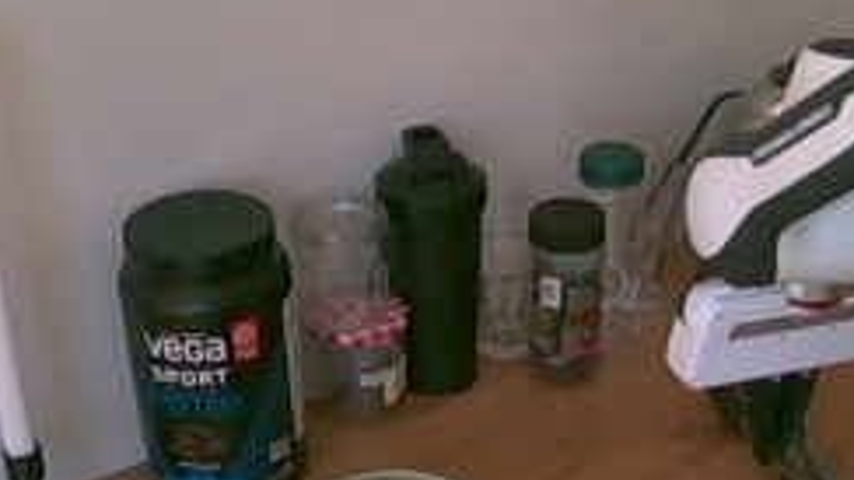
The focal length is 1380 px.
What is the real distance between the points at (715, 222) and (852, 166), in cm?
13.4
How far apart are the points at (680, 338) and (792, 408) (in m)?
0.13
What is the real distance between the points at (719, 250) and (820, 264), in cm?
6.3
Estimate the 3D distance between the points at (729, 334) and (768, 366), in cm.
4.9
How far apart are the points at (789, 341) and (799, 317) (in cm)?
2.0
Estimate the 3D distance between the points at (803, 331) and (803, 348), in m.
0.02
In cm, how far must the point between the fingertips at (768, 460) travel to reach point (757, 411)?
5.1
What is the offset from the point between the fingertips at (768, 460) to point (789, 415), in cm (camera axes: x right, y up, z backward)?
0.8, 3.9, 3.5
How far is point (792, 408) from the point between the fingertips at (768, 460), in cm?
5.9
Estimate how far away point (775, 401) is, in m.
1.06
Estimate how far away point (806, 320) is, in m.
1.02
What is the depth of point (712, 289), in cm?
98.3
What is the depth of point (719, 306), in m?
0.98
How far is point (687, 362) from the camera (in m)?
1.00
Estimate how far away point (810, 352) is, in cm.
103.1
